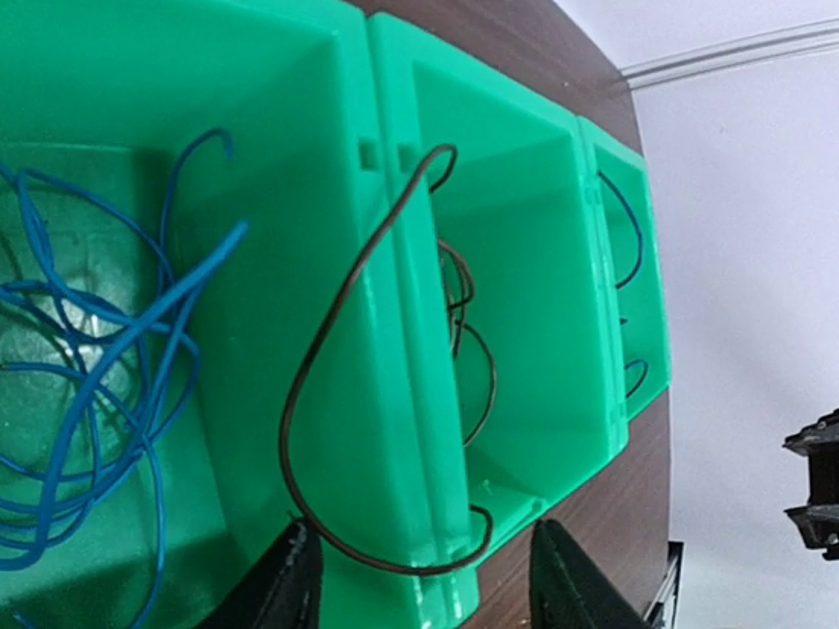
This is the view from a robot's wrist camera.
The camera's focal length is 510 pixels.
Please report the up or down distance, in the wrist camera image, between the gripper's pointing line and the green bin at pixel x=84, y=47. Measure in centimeters. No need to be exact.

up 9

For alignment with the green bin at pixel x=84, y=47, what lateral step should the arm take? Measure in centimeters. No need to be exact.

left 6

How much further along its pointing direction must the tool tip go to reach the level of the green bin at pixel x=84, y=47? Measure in centimeters. No need to be exact. Number only.

2

